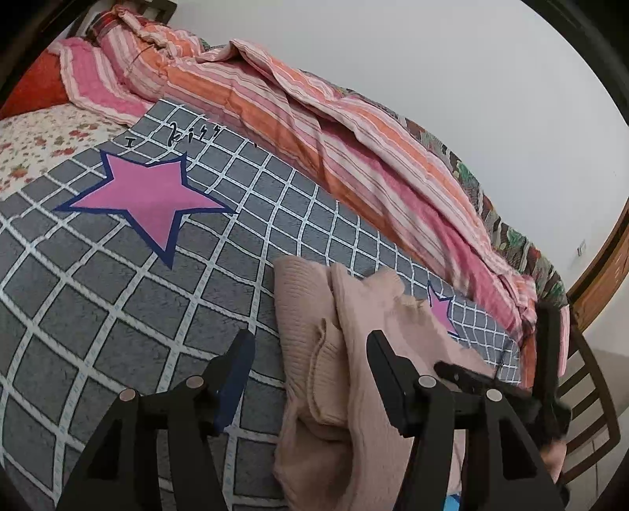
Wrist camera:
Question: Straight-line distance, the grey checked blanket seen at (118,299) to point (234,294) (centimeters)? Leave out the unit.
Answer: 8.5

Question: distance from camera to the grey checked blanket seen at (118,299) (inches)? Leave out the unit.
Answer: 4.3

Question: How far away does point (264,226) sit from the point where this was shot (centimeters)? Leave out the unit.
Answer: 27.7

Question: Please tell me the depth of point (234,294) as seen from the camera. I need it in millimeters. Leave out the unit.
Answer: 173

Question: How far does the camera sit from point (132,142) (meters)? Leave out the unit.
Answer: 0.216

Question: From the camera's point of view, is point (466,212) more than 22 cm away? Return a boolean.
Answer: True

